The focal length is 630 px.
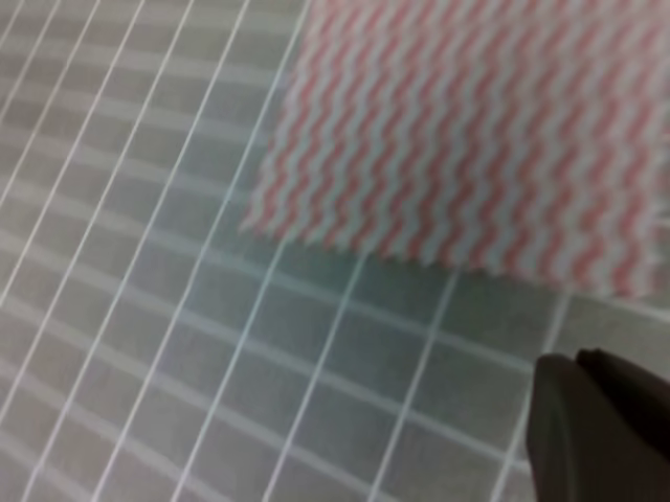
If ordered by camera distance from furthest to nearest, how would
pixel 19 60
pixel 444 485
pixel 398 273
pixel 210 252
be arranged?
pixel 19 60 → pixel 210 252 → pixel 398 273 → pixel 444 485

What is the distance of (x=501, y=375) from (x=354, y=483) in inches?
3.26

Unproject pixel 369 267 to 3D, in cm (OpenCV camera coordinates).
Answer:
(2.3, -0.1, 31.9)

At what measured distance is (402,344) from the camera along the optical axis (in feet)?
0.983

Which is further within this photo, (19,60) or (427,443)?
(19,60)

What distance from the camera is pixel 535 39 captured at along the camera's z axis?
1.039 feet

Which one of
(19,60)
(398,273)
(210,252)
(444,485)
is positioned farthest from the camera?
(19,60)

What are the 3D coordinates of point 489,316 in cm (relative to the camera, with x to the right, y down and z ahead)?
(7.4, 2.1, 28.6)

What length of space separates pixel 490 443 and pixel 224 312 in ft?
0.515

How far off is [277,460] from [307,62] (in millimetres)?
227

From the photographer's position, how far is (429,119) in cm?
33.0

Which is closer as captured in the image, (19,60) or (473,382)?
(473,382)

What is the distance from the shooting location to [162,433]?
34.5cm

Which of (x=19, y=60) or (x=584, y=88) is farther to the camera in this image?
(x=19, y=60)

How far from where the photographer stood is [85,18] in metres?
0.490

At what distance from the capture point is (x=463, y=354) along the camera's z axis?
0.938ft

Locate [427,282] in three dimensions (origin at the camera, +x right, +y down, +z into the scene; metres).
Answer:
(0.049, 0.006, 0.303)

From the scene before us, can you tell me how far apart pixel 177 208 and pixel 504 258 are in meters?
0.200

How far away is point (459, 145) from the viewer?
0.317 m

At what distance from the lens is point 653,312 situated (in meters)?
0.257

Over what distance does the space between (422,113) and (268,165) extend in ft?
0.306

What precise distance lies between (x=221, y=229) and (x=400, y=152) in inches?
4.43

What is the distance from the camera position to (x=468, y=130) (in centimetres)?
31.8
